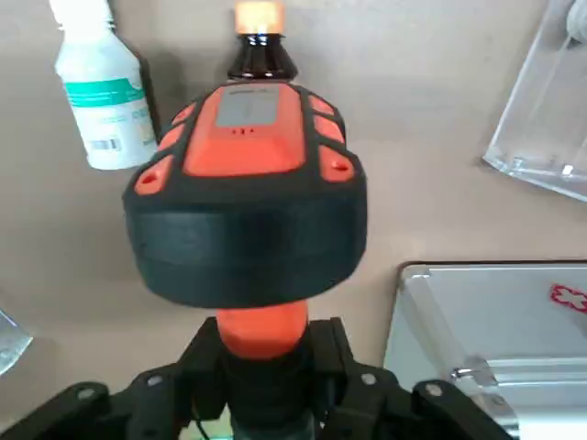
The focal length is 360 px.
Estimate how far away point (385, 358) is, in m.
0.381
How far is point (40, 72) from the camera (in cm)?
23.4
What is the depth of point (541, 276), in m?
0.313
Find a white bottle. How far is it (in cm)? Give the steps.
Position in the image: (98, 71)
Endpoints: (66, 92), (138, 67)
Span in pixels = sqrt((138 - 66)^2 + (92 - 67)^2) = 76 px
Real span ≈ 4.4 cm
Distance from the camera = focal length * real span / span in pixels = 360 * 4.4 / 76 = 20.8 cm
